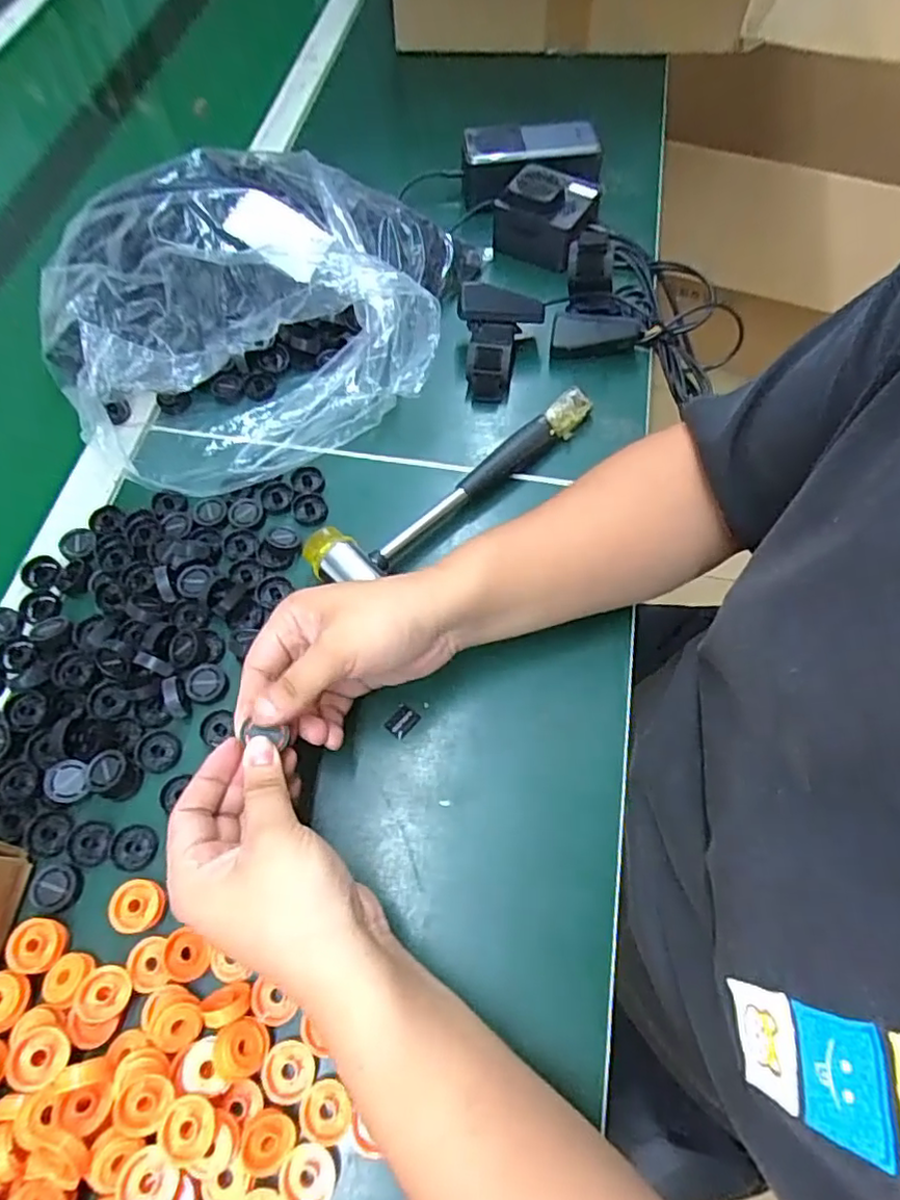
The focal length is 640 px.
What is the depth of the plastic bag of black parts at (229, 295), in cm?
51.8
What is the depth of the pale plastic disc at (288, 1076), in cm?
32.3
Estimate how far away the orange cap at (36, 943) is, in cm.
34.4
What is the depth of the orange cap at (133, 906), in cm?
35.2
